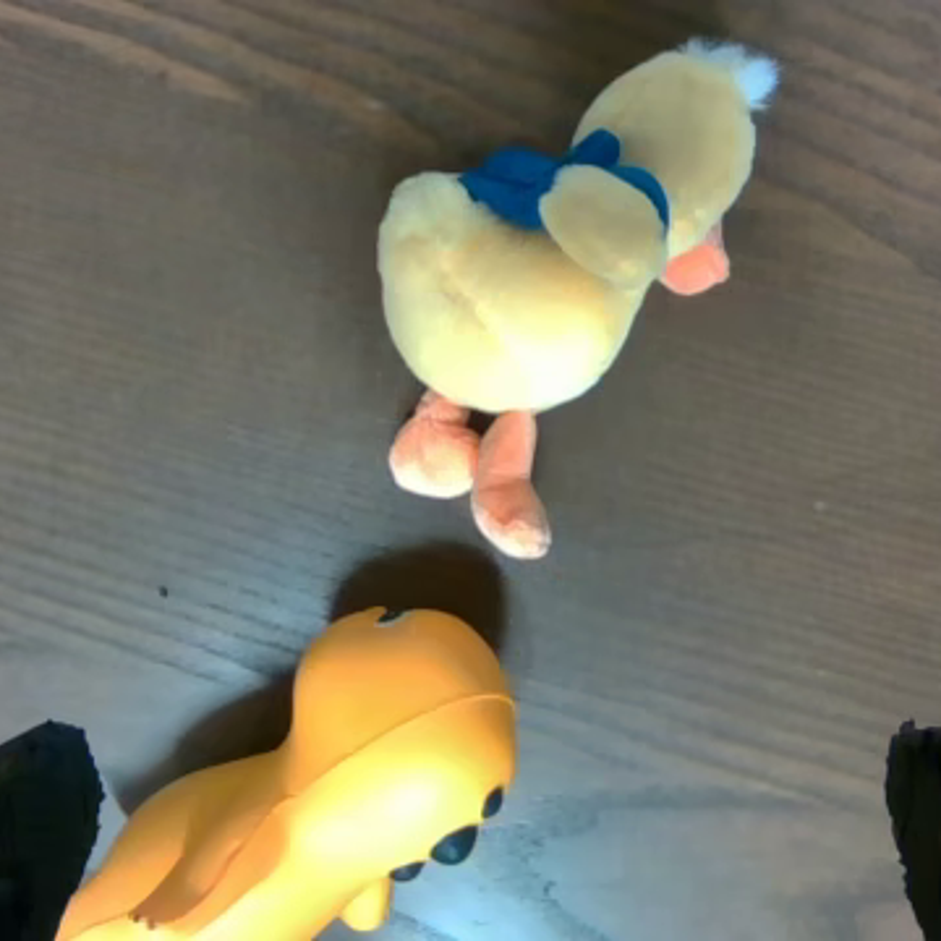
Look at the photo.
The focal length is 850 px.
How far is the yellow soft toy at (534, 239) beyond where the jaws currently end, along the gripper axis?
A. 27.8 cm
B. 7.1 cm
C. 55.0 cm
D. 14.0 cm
D. 14.0 cm

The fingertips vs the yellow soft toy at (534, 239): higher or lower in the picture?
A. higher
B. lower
B. lower

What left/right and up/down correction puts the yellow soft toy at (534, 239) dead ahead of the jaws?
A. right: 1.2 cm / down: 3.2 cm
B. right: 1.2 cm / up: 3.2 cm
B. right: 1.2 cm / up: 3.2 cm

